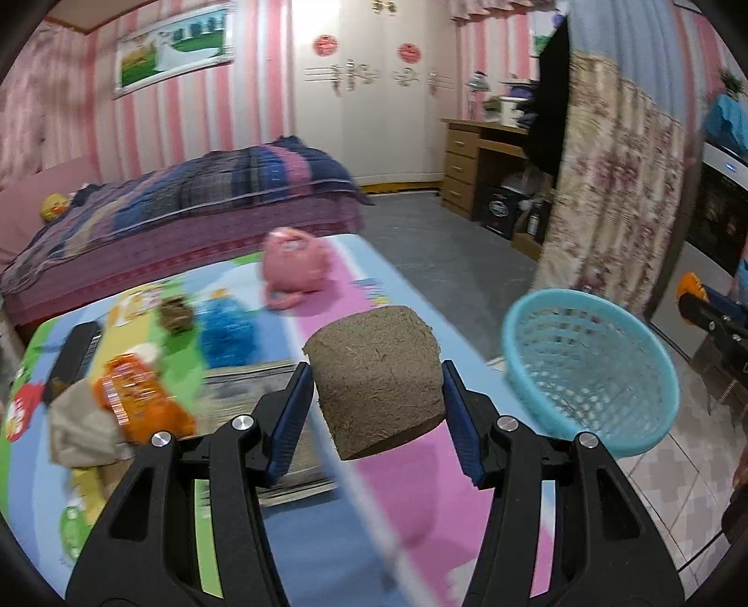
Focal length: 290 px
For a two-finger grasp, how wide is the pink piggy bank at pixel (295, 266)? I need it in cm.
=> 8.9 cm
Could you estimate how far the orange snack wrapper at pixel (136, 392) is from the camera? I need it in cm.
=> 19.7 cm
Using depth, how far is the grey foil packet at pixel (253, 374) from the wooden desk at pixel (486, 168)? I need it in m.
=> 2.030 m
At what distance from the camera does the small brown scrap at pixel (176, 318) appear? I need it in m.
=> 0.279 m
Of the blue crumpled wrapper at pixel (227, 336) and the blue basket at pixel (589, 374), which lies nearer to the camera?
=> the blue crumpled wrapper
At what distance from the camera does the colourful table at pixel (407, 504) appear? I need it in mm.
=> 160 mm
